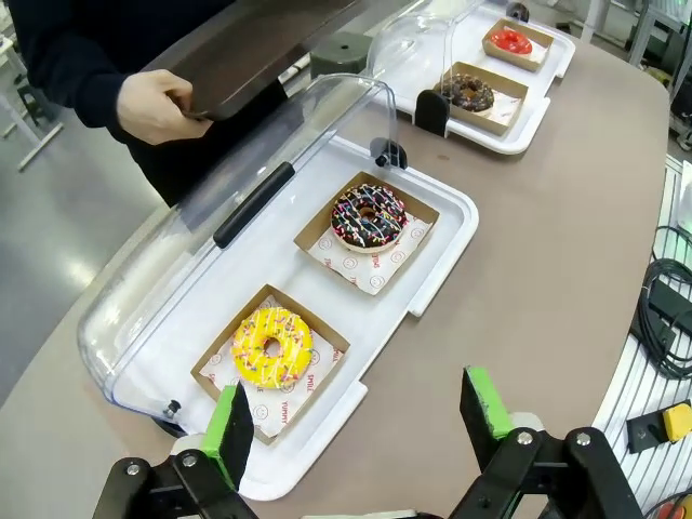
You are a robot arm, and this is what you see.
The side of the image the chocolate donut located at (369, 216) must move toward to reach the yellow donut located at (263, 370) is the left.
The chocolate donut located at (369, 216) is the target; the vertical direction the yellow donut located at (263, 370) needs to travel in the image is up.
